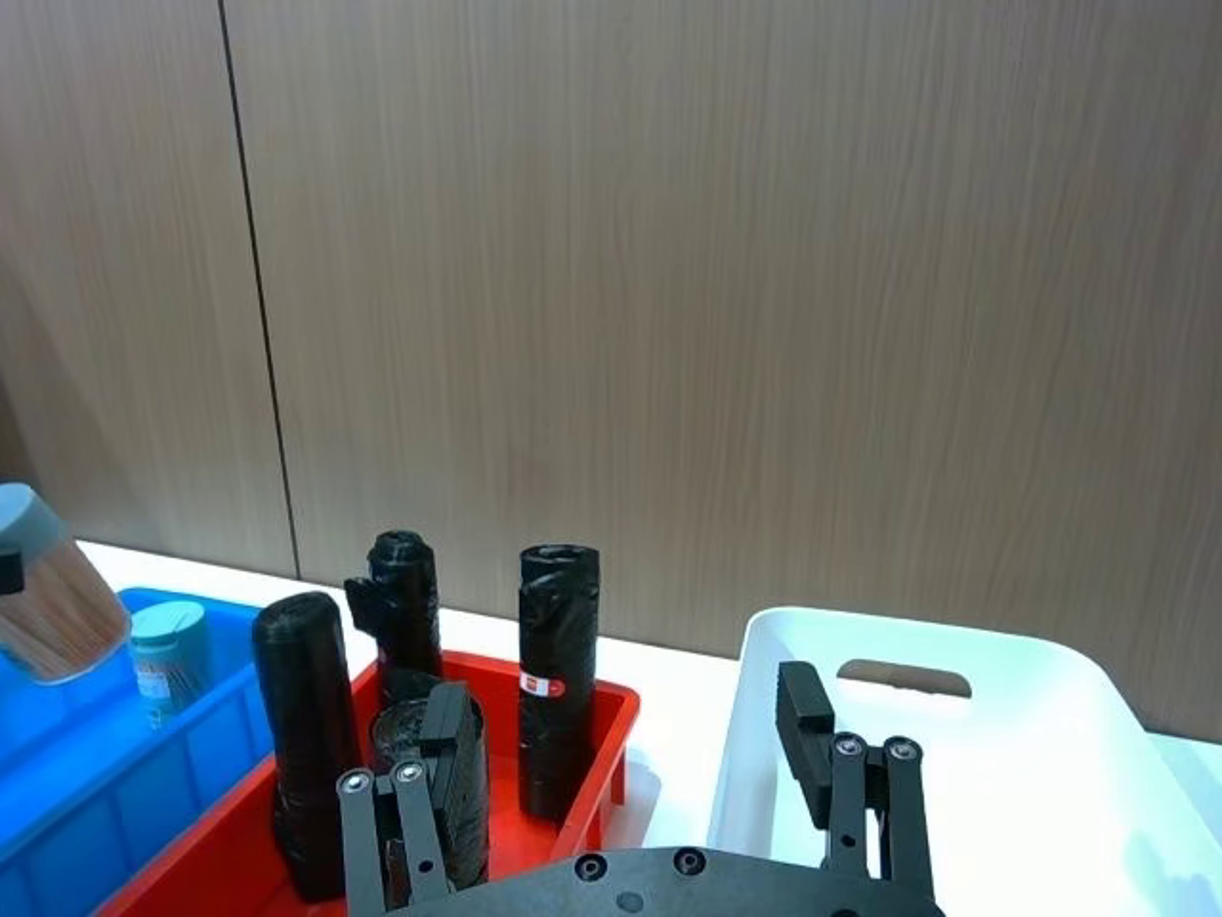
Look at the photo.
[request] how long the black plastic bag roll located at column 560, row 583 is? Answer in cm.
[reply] 16.3 cm
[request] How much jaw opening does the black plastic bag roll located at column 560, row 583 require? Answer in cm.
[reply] 4.2 cm
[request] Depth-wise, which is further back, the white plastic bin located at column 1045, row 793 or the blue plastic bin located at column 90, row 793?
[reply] the white plastic bin
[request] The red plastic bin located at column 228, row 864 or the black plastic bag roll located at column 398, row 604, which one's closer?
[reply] the red plastic bin
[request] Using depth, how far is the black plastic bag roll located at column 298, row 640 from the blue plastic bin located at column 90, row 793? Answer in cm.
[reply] 14.3 cm
